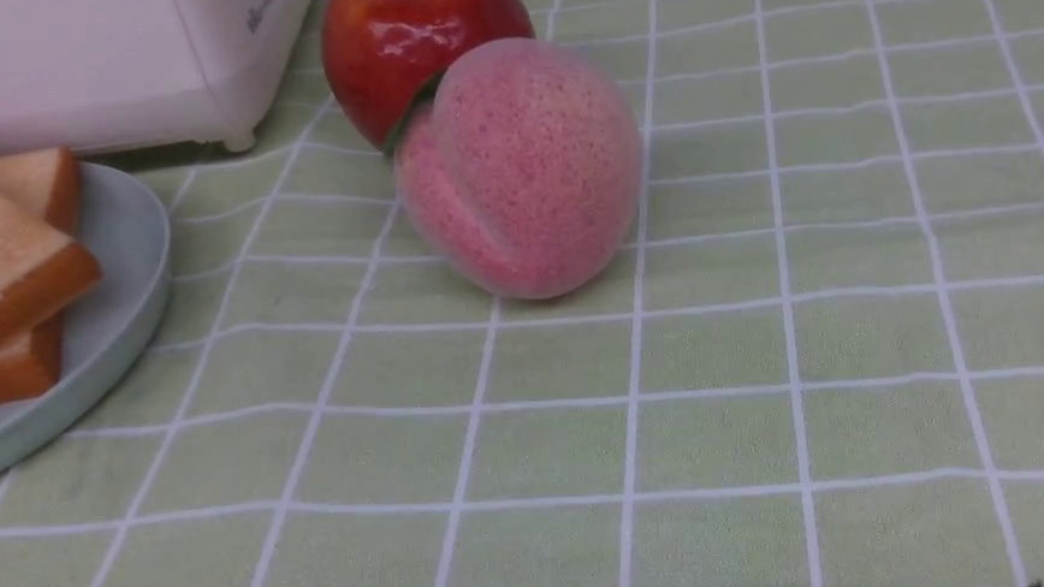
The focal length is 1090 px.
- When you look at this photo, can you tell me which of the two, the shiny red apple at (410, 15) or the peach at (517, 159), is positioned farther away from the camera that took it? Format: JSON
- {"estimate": "shiny red apple"}
